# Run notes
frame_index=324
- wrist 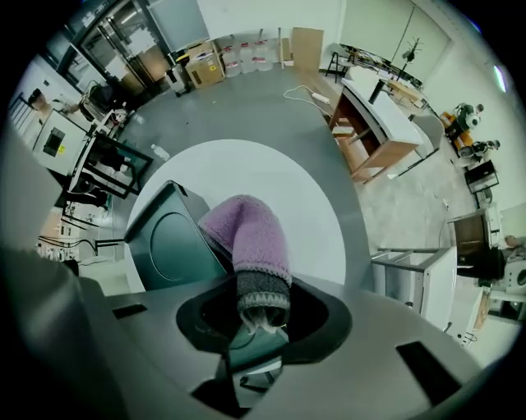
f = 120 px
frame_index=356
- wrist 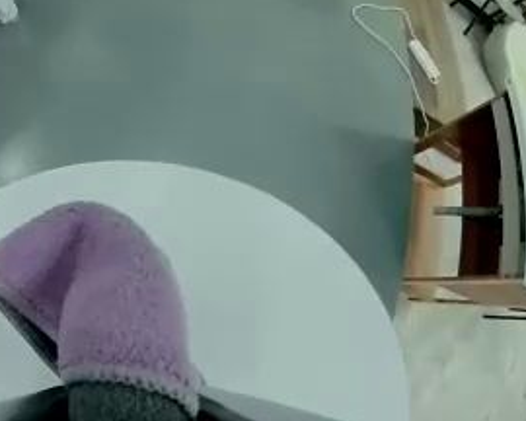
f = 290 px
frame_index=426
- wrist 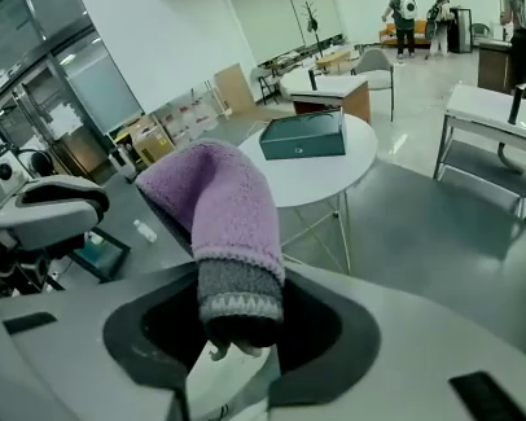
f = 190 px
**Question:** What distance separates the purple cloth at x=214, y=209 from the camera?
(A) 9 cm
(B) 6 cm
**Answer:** (A) 9 cm

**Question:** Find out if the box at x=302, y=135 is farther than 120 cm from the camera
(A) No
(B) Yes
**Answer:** (A) No

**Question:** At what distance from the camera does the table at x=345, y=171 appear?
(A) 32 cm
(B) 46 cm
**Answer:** (B) 46 cm

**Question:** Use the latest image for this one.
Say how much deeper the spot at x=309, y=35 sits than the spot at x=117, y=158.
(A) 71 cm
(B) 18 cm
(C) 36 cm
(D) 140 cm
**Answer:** (D) 140 cm

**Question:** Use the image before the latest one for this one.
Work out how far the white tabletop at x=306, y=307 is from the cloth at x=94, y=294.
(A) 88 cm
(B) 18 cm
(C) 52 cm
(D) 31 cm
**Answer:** (B) 18 cm

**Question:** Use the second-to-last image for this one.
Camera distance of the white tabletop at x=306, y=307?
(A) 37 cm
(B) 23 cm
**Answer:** (B) 23 cm

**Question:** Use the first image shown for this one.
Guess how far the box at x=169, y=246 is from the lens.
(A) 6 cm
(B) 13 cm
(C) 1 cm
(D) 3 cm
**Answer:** (B) 13 cm

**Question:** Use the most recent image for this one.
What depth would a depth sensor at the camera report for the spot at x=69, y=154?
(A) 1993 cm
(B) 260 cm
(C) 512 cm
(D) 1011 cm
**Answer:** (B) 260 cm

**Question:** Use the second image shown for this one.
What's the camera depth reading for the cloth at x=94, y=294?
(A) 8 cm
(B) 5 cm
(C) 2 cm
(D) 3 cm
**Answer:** (A) 8 cm

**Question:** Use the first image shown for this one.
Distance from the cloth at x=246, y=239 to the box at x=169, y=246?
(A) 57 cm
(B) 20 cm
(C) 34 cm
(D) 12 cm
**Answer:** (D) 12 cm

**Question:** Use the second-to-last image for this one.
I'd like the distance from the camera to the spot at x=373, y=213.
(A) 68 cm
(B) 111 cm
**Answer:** (B) 111 cm

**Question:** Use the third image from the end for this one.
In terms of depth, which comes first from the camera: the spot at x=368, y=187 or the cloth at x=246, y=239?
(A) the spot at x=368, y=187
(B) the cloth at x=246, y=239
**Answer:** (B) the cloth at x=246, y=239

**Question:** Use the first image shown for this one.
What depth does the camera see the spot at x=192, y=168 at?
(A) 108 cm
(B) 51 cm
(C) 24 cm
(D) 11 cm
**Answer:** (C) 24 cm

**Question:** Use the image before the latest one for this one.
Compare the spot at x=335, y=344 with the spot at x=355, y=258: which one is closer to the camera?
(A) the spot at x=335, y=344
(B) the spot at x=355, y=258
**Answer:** (A) the spot at x=335, y=344

